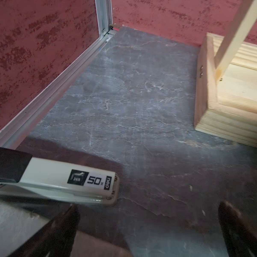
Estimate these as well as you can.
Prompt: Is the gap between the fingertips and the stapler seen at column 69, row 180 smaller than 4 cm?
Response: No

